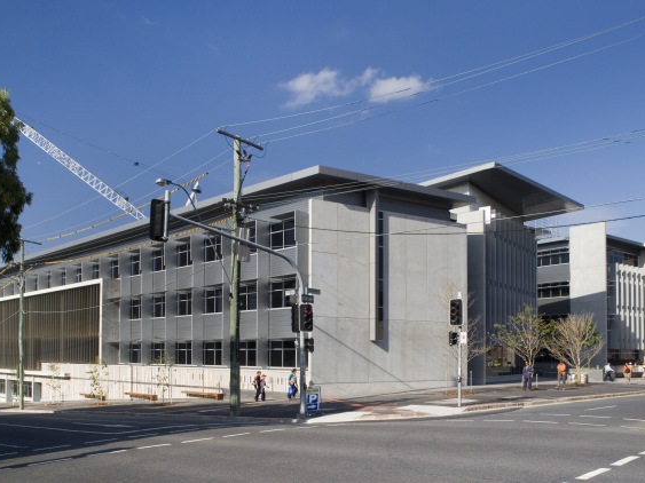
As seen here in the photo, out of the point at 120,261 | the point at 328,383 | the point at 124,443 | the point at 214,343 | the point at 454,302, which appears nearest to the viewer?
the point at 124,443

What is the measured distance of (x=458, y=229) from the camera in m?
47.5

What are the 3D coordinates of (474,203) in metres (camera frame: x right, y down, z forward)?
(9.92, -2.50, 50.21)

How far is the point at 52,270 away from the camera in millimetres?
70352

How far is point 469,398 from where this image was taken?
34.6 metres

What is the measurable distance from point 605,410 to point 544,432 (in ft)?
33.3

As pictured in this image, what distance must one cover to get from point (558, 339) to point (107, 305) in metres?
35.8

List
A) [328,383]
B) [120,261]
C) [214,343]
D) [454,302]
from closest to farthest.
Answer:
[454,302]
[328,383]
[214,343]
[120,261]

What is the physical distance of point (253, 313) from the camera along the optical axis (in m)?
44.3

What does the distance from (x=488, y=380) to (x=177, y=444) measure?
39020mm

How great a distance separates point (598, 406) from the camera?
29.9 metres

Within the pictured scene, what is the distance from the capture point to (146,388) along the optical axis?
52.6 meters

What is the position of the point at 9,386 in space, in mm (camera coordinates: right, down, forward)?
(-30882, 14311, 75597)

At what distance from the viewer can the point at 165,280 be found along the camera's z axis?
173ft

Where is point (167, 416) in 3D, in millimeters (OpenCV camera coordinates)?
(-6335, 7156, 31431)

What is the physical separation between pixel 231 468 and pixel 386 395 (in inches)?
1090

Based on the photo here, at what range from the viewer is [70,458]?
53.2 ft

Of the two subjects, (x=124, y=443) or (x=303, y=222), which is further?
(x=303, y=222)

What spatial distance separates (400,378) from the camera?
43583 millimetres

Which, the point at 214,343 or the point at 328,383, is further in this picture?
the point at 214,343

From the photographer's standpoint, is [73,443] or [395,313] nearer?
[73,443]

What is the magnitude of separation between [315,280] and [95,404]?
16115 millimetres

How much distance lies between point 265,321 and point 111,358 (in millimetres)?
21127
